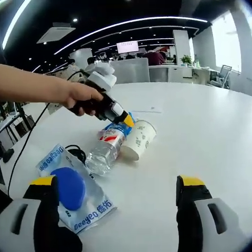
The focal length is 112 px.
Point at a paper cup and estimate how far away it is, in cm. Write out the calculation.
Pixel: (140, 139)
Edge pixels: (128, 134), (146, 147)
Size in the image = sqrt((146 - 128)^2 + (147 - 134)^2) = 22 px
Actual size: about 5.1 cm
Distance = focal length * actual size / size in the image = 112 * 5.1 / 22 = 26.0 cm
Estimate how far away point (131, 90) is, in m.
0.807
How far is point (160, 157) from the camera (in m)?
0.258
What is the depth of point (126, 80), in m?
1.135
